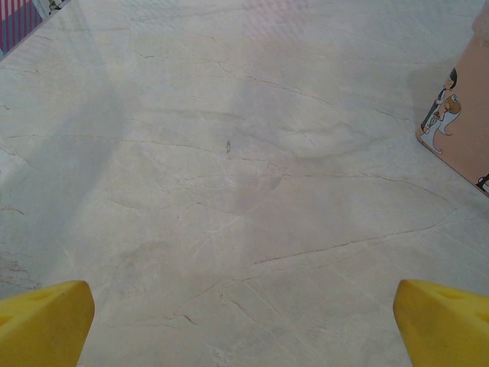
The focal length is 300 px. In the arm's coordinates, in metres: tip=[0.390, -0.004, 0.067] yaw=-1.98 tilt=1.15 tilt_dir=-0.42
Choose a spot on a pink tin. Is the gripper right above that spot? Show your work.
Pink tin: pixel (458, 115)
Spot straight below the gripper: (241, 336)
Offset right in the image ~ 0.123 m
Offset up in the image ~ 0.103 m
Image right, in the arm's axes = (cos(yaw), sin(yaw)) = (cos(-1.98), sin(-1.98)) = (-0.398, -0.917)
Image up, in the arm's axes = (-sin(yaw), cos(yaw)) = (0.917, -0.398)
Move = offset right * image right + offset up * image up = 0.123 * (-0.398, -0.917) + 0.103 * (0.917, -0.398) = (0.045, -0.154) m
Target = tip + move = (0.390, -0.004) + (0.045, -0.154) = (0.435, -0.158) m
Distance to move = sqrt(0.045**2 + (-0.154)**2) = 0.160 m
Lined up (within 0.02 m)? 0.160 >= 0.02, so no
